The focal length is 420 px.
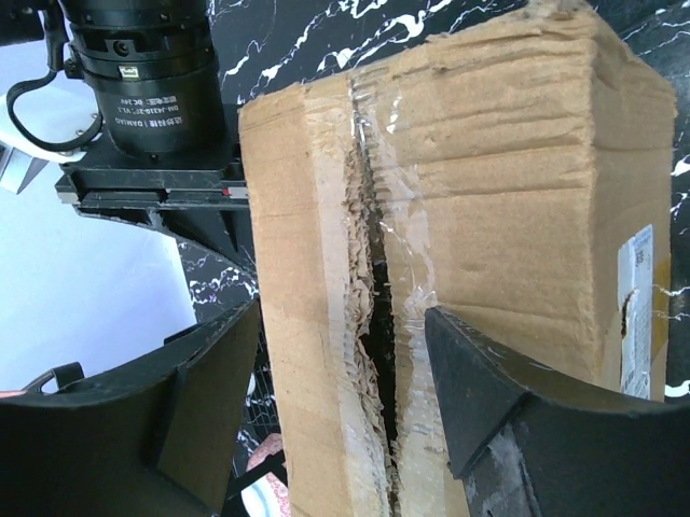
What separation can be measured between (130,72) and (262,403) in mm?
507

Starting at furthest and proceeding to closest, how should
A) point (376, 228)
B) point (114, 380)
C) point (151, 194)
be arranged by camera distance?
point (151, 194)
point (376, 228)
point (114, 380)

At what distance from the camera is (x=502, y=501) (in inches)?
3.41

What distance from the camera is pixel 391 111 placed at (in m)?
0.140

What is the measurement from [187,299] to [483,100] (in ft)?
2.201

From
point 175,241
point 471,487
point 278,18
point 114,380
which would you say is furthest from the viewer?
point 175,241

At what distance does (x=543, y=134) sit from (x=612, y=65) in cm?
3.0

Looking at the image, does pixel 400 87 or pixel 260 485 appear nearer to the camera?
pixel 400 87

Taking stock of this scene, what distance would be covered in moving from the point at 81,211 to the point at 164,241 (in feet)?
1.725

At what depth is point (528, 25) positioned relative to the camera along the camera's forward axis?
10.9 centimetres

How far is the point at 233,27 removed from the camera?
48.3 cm

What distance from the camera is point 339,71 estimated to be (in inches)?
15.17

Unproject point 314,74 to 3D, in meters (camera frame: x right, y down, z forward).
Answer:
(-0.031, -0.183, 0.407)

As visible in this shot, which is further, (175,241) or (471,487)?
(175,241)

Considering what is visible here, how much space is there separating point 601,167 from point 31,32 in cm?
19.9

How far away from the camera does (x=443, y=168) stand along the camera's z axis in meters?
0.135

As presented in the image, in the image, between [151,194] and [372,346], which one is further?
[151,194]

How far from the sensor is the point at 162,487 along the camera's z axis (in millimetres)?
78

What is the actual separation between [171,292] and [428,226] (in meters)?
0.649

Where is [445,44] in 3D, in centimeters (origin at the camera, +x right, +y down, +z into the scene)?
(3.0, -6.5, 12.4)

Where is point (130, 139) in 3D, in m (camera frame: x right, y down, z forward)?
(-0.102, -0.058, 0.197)

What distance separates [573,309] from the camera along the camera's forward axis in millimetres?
118

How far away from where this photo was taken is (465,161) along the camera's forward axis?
130 millimetres
